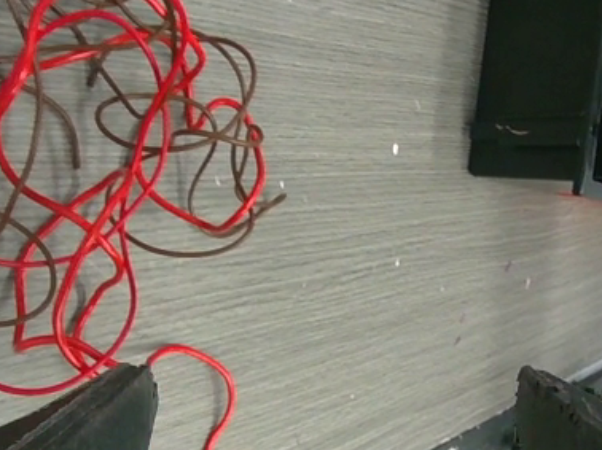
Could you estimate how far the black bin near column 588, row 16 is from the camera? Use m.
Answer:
About 0.324 m.
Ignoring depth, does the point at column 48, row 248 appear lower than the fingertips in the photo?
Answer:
No.
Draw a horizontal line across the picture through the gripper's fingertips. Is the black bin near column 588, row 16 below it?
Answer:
No.
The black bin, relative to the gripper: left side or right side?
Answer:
Right.
